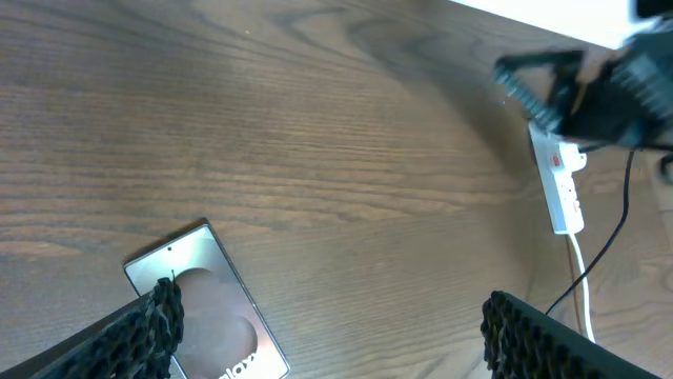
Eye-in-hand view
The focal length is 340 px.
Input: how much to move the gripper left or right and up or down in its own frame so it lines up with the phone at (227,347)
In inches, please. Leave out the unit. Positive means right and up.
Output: [-3.9, -7.5]
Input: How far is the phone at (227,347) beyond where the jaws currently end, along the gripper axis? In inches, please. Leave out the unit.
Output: 5.6
